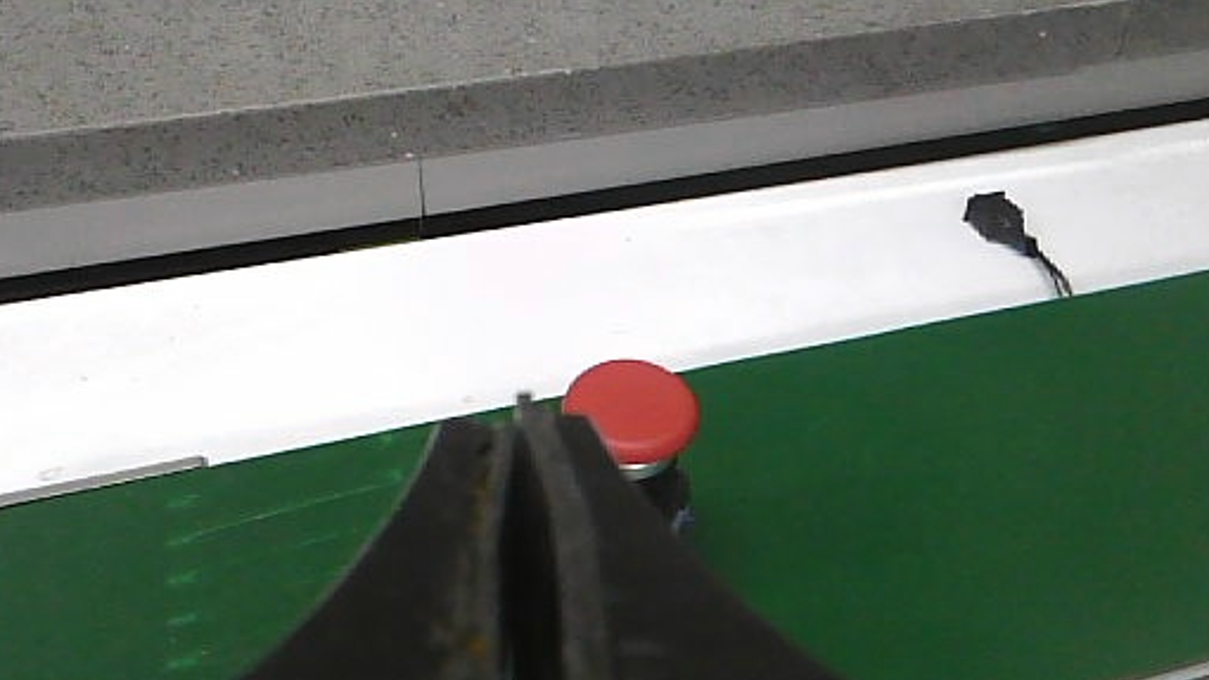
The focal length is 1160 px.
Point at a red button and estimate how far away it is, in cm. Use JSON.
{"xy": [629, 420], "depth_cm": 34.8}
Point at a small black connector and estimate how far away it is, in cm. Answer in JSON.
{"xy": [996, 214], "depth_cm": 60.8}
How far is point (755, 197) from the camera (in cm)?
63.4
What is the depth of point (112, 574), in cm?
38.3
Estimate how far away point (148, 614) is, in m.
0.372
